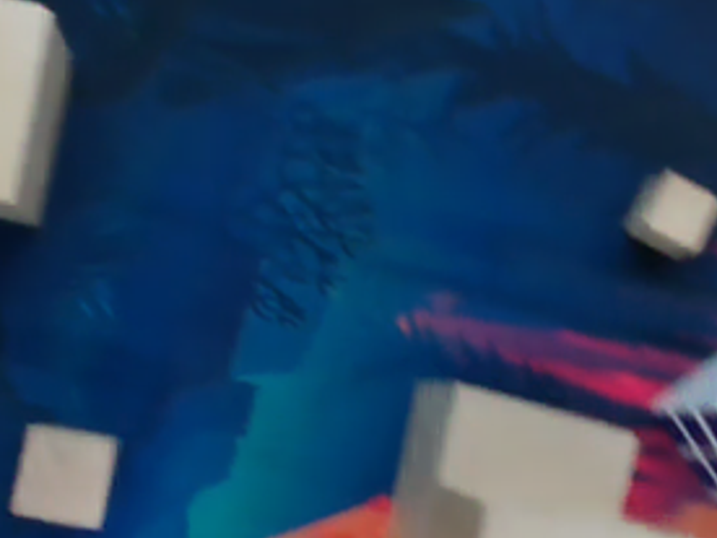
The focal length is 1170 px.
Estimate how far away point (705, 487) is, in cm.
43.0
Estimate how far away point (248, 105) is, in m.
0.424
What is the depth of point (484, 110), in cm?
42.9
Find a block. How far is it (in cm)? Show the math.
Position in the image: (66, 466)
Endpoints: (54, 524), (74, 430)
Apparent size = √((74 - 54)² + (524 - 430)²) = 96 px
Actual size ≈ 3.2 cm
Distance = focal length × actual size / apparent size = 1170 × 3.2 / 96 = 39.0 cm
